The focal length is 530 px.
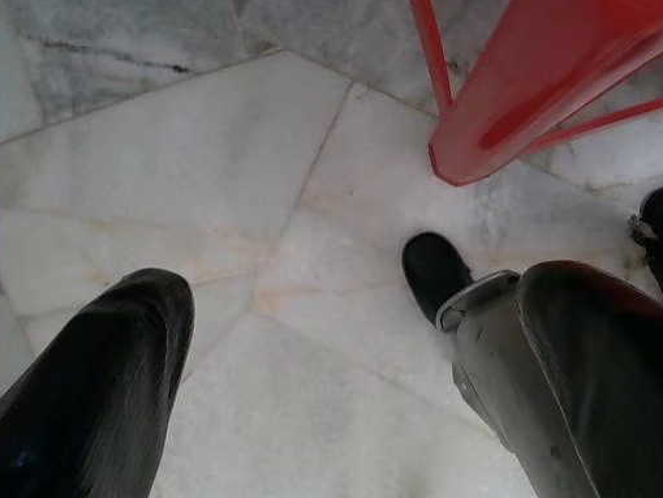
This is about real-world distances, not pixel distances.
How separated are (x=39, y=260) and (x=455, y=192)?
0.55m

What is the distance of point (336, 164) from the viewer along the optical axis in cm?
65.1

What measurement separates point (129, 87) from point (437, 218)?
41.8cm

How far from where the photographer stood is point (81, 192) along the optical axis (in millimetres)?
687

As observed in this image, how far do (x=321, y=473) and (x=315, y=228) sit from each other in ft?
1.04

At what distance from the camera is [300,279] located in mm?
665

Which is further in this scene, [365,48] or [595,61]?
[365,48]

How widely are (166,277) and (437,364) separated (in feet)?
1.97

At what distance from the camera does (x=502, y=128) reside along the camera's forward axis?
41.1cm

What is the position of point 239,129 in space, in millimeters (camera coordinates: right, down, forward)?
(-114, -147, 659)

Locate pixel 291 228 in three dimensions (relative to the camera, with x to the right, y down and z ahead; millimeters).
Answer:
(-50, -25, 661)

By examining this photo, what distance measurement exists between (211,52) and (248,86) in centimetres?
6.2

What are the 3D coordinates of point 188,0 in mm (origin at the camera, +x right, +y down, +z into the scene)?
(-176, -305, 652)

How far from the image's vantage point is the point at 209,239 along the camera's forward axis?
67.3cm

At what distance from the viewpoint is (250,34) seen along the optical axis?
0.65m

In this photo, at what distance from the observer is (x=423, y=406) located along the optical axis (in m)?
0.66

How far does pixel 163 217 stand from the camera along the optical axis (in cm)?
67.7

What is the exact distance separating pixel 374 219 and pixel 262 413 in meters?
0.29

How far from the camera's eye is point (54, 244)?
0.70 metres

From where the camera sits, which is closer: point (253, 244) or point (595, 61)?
point (595, 61)
